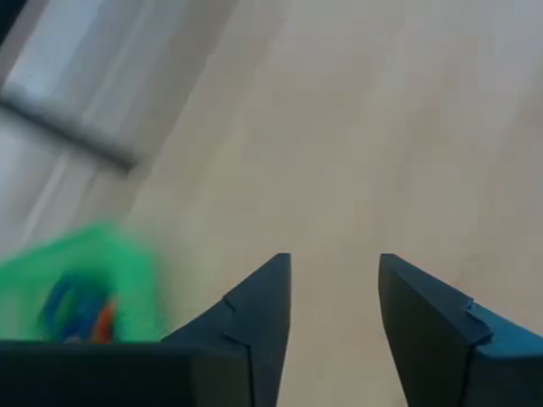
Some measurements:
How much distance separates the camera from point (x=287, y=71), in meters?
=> 0.285 m.
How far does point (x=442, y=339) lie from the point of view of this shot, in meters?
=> 0.064 m.
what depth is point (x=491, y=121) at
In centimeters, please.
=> 22.8 cm.
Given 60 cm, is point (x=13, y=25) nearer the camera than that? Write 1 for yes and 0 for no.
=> 1
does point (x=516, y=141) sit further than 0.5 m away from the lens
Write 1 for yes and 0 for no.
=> 0
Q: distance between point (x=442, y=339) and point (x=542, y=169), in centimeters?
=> 20.6 cm.
